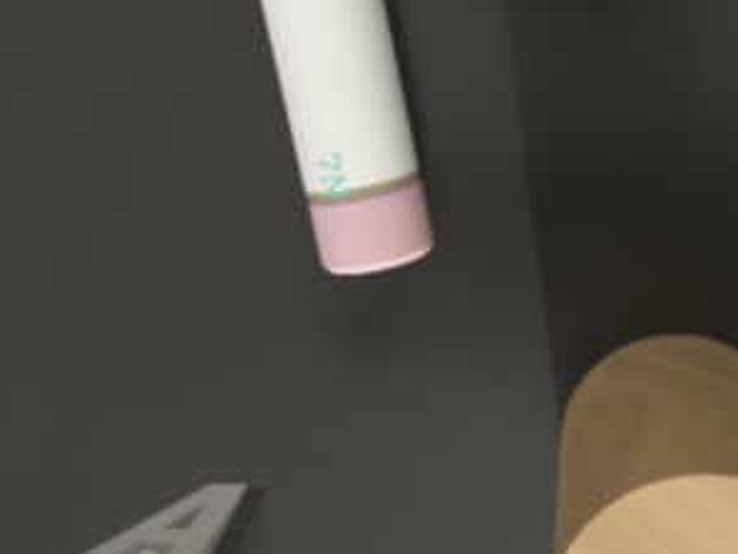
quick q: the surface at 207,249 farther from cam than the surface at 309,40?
yes
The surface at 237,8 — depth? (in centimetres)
18.1 cm
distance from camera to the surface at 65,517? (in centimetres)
20.8 cm
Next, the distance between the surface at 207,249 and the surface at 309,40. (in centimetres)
4.3 cm
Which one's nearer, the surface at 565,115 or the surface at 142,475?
the surface at 565,115
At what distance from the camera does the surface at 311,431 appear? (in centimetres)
19.6 cm
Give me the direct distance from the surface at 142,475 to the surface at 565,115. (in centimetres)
9.1 cm
